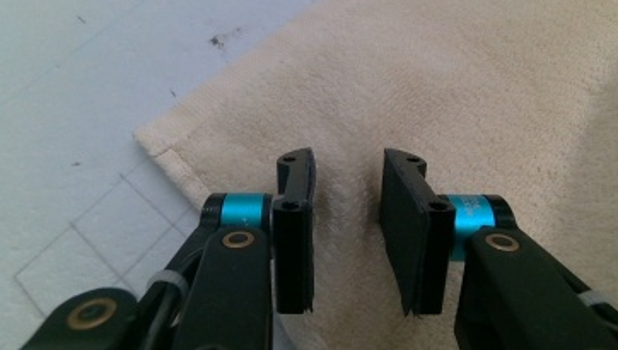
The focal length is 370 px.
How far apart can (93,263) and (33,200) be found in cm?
3.1

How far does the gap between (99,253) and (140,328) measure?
60mm

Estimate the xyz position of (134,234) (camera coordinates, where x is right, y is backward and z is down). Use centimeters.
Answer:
(-5.2, -11.1, 1.8)

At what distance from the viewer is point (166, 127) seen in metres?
0.12

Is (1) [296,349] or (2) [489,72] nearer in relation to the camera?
(1) [296,349]

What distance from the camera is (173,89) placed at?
0.13 meters

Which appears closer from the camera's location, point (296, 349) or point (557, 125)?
point (296, 349)

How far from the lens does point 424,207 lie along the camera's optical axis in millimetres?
72

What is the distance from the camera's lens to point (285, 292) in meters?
0.08

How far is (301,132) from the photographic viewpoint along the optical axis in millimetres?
106

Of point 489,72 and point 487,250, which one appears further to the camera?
point 489,72

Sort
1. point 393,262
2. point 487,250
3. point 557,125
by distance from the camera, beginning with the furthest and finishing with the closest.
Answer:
1. point 557,125
2. point 393,262
3. point 487,250

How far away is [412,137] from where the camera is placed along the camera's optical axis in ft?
0.35

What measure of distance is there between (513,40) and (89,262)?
0.16 metres

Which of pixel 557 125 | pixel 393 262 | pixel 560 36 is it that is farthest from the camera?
pixel 560 36

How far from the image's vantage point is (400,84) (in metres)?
0.12

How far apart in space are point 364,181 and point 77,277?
8.5 cm

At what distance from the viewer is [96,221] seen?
113 millimetres

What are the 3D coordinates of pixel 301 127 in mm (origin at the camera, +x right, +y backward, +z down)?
(-2, -107, -14)

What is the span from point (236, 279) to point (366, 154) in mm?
54

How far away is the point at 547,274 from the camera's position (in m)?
0.06

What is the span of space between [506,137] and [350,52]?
0.06 metres

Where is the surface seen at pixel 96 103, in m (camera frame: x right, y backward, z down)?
(-0.075, -0.130, -0.025)
